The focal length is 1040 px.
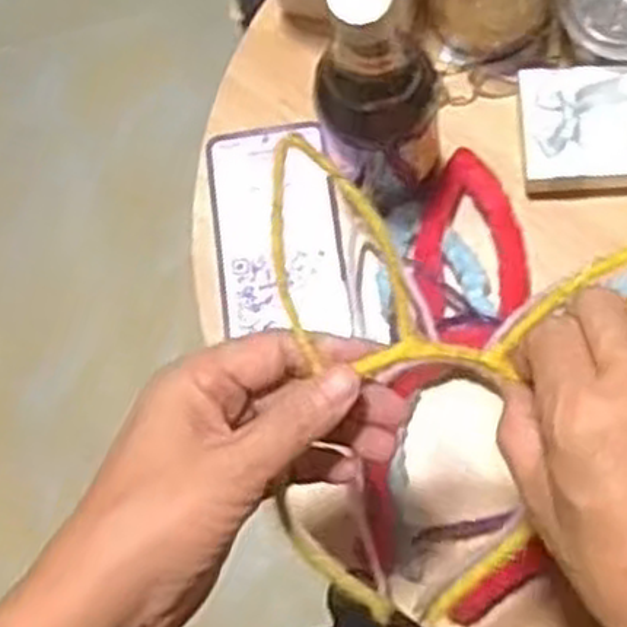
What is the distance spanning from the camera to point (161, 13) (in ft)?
4.511

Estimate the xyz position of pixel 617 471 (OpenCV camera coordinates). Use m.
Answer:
(0.100, 0.052, 0.341)

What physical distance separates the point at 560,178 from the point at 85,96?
915 mm

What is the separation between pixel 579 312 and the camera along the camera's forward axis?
37.5 cm

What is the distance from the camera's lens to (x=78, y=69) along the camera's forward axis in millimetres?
1406

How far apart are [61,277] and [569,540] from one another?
3.730ft

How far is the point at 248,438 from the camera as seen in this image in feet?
1.234

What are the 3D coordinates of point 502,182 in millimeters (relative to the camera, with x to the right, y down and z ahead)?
(123, -85, 666)

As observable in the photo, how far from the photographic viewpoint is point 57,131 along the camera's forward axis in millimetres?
1403

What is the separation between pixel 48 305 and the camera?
1408 millimetres

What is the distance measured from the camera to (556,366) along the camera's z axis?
1.184 ft

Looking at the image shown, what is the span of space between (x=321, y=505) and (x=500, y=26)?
320 mm

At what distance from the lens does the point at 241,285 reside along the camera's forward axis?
0.662 m

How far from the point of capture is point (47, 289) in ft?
4.621

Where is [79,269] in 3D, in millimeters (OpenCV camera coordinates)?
(-300, -62, 1409)

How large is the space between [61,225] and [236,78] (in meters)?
0.759
